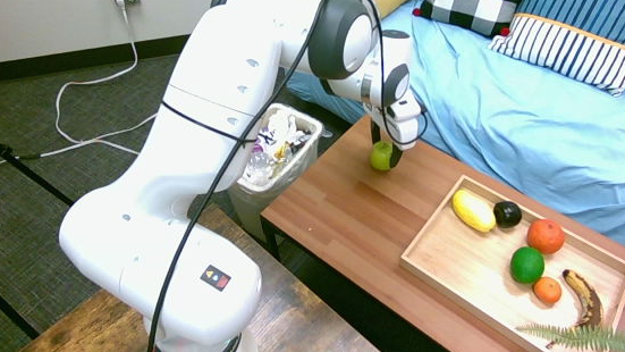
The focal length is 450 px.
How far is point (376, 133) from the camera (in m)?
1.163
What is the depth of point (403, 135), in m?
1.004
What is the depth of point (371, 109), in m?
1.131
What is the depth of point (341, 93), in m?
0.942
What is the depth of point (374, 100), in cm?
91.4
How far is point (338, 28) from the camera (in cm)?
50.1
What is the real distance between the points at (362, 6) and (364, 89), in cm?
39.0
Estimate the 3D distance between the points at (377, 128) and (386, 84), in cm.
27.9
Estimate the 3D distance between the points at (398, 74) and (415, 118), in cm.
15.0
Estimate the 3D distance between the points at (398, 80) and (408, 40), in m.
0.110
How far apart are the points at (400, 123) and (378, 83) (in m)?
0.144
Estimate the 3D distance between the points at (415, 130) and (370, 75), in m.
0.193
